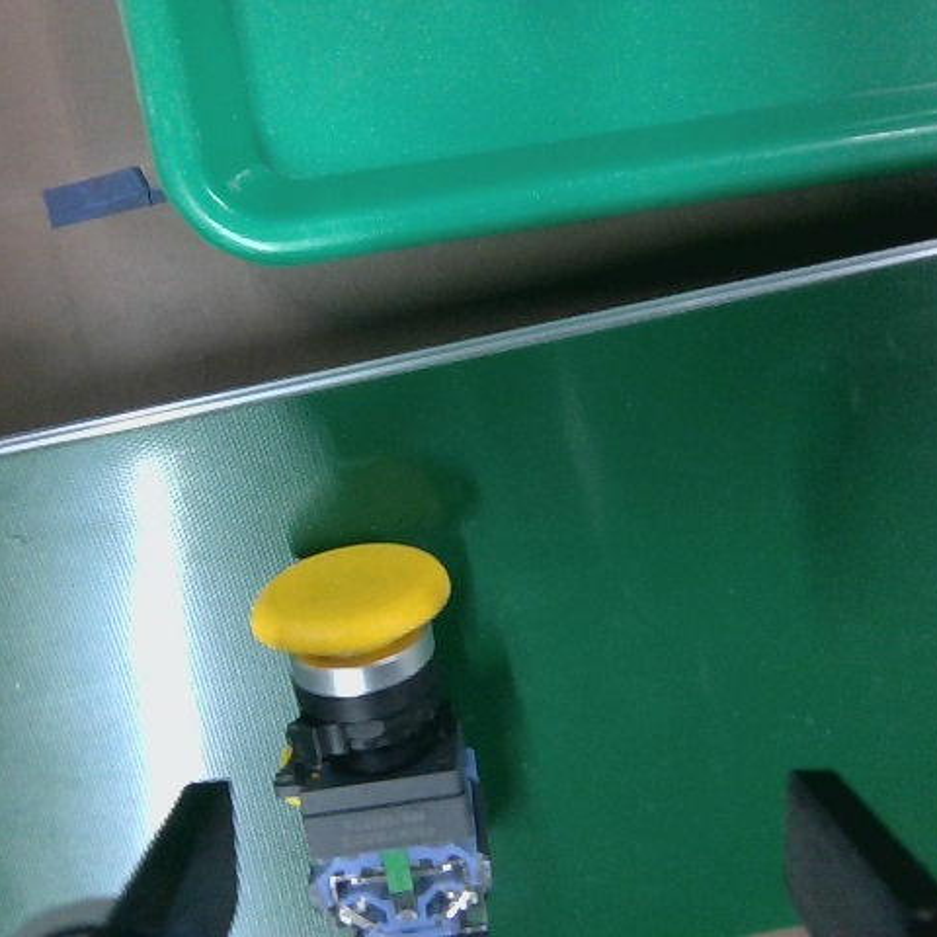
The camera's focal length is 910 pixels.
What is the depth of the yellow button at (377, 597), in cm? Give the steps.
Actual size ≈ 3.8 cm
Endpoints: (252, 618), (449, 586)
Apparent size = √((449 - 252)² + (618 - 586)²) = 200 px
Depth = focal length × actual size / apparent size = 910 × 3.8 / 200 = 17.3 cm
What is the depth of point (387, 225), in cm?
21.7
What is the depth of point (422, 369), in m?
0.184
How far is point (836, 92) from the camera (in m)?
0.235
